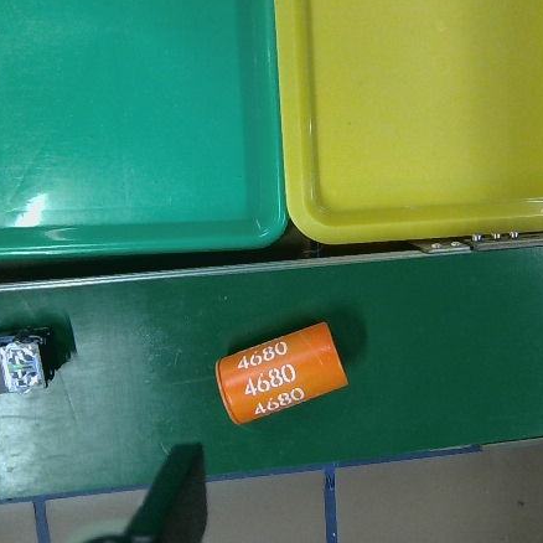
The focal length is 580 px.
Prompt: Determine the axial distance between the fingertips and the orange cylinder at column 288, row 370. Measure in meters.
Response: 0.220

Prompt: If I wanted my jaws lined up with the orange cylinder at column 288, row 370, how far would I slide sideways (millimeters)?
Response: 43 left

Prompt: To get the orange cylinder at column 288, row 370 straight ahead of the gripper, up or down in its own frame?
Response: down

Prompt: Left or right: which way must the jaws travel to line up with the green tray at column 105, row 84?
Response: left

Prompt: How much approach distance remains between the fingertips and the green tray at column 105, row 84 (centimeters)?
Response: 29.3

